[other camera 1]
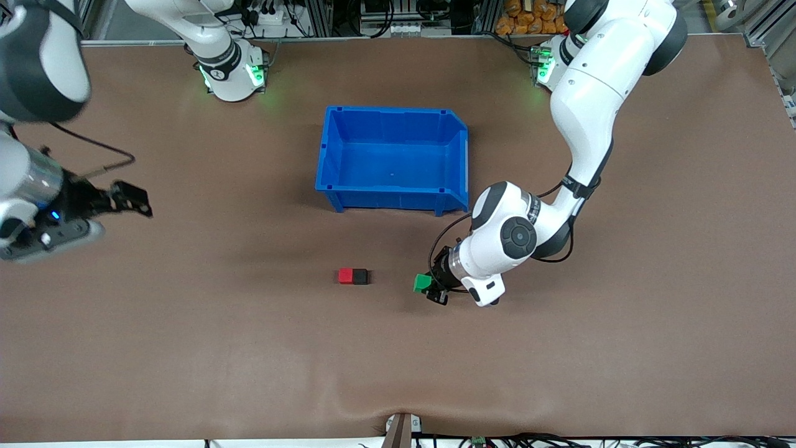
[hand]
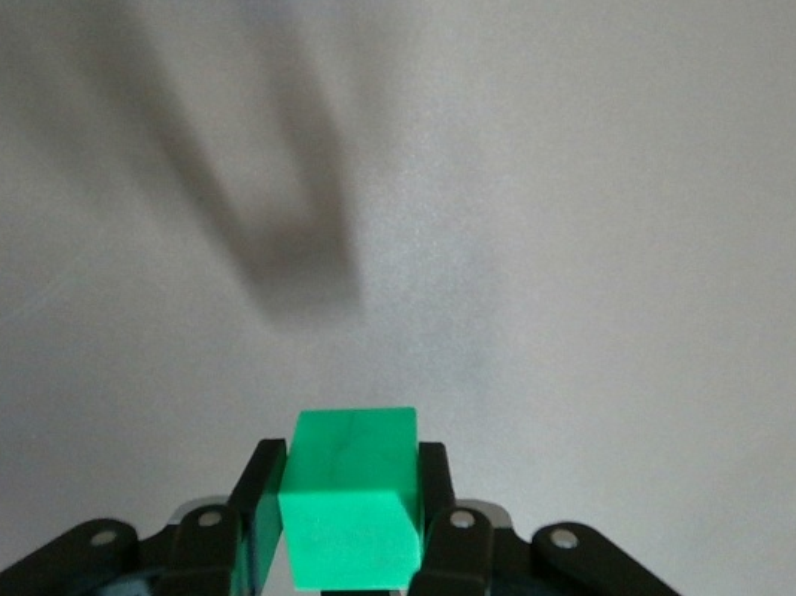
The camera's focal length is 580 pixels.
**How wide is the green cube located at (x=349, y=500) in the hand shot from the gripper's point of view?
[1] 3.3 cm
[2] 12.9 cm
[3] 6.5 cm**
1

